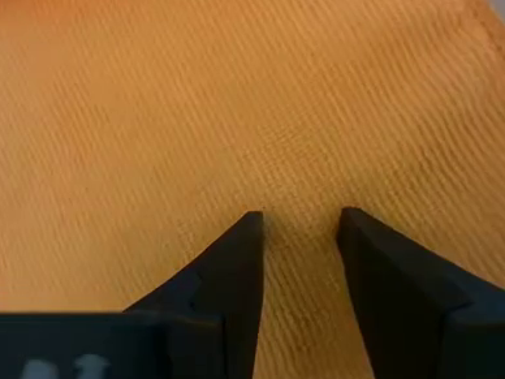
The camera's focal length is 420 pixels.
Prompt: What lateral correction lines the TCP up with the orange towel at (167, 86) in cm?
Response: left by 3.8 centimetres

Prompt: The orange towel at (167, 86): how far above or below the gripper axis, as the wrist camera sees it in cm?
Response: up by 3.2 centimetres

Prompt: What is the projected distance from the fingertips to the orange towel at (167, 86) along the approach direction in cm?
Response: approximately 2.7 centimetres

